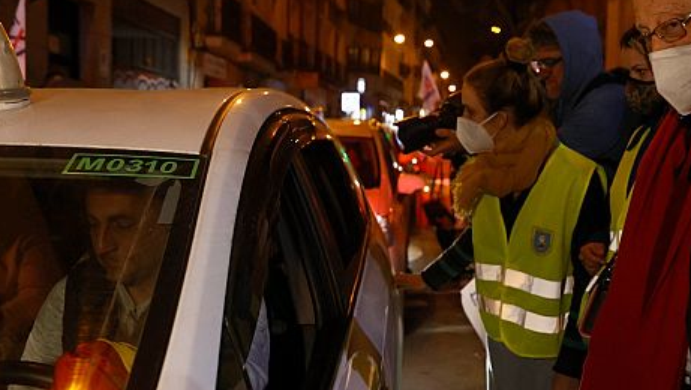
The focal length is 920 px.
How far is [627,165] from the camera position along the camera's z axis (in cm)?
290

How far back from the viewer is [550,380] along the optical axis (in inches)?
123

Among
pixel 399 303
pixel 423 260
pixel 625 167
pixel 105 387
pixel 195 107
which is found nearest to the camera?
pixel 105 387

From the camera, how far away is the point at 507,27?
21783 mm

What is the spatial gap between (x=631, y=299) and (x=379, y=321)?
103cm

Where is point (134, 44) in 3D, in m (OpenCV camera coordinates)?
(-4.46, -3.19, 20.00)

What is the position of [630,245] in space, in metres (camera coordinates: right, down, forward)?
(0.65, 0.11, 2.06)

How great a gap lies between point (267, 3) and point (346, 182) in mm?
28938

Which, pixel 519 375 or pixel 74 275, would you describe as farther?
pixel 519 375

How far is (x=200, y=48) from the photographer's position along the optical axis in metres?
22.1

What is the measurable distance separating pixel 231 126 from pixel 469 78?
1.63 metres

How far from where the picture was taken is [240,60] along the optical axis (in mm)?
25471

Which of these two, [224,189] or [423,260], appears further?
[423,260]

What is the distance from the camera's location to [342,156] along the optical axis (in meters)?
3.46

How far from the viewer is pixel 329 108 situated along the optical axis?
155 feet

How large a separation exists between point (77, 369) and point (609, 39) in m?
23.9

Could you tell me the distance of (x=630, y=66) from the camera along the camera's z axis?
3.40m

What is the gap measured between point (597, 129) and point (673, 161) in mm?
1370

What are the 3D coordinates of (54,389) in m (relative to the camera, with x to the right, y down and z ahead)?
(-0.52, 0.35, 1.69)

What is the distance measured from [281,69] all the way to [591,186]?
30751 mm

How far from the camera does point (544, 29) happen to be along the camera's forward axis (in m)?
3.79

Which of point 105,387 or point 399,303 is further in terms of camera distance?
point 399,303

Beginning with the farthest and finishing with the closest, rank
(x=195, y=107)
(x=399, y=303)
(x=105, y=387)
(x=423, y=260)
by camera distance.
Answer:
1. (x=423, y=260)
2. (x=399, y=303)
3. (x=195, y=107)
4. (x=105, y=387)
